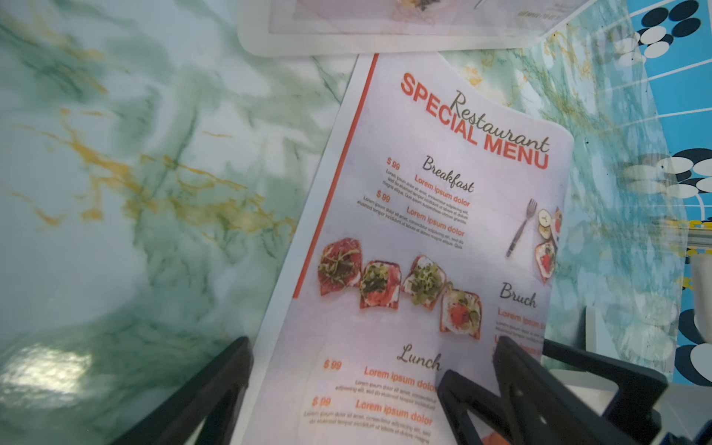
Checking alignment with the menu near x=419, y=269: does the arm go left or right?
right

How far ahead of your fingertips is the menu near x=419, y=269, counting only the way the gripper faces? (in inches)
2.0 inches

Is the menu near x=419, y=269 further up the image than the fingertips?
yes

